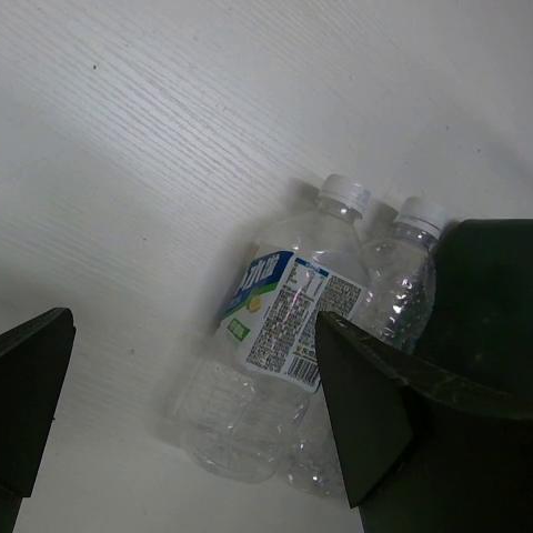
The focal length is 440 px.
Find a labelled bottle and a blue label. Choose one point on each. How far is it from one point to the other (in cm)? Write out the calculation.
Labelled bottle: at (245, 402), depth ≈ 26.5 cm
Blue label: at (263, 274), depth ≈ 26.0 cm
Difference in the image plane ≈ 7.8 cm
Depth difference = 26.5 - 26.0 = 0.5 cm
Total distance = √(difference in the image plane² + depth difference²) = √(7.8² + 0.5²) = 7.8 cm
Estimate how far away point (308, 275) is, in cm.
24.6
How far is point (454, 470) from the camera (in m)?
0.066
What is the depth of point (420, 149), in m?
0.327
